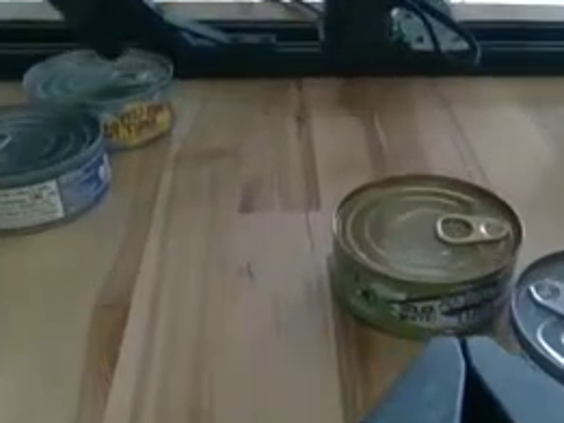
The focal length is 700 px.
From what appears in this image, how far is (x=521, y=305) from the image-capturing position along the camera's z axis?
0.262 m

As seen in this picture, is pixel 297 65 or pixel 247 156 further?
pixel 297 65

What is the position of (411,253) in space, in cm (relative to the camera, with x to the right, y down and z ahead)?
(5.6, 1.8, 29.5)

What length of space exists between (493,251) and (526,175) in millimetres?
132

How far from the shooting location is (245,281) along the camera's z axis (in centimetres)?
33.3

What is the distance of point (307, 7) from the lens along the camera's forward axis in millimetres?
586

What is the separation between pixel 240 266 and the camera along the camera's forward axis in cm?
34.4

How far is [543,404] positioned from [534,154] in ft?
1.243

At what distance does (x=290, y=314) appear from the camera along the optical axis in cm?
31.4

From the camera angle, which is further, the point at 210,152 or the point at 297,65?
the point at 297,65

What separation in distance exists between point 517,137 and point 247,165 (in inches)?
6.91

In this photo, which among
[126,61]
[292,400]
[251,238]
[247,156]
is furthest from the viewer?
[126,61]

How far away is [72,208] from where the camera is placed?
1.235ft

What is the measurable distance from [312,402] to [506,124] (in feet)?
0.895

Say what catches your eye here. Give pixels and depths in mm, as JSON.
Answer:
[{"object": "gold-lidded tin", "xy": [428, 249], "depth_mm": 296}]

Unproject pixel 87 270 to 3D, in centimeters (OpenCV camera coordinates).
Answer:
(-8.8, 2.8, 34.7)

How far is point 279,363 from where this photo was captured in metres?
0.288

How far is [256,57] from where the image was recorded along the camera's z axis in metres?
0.529
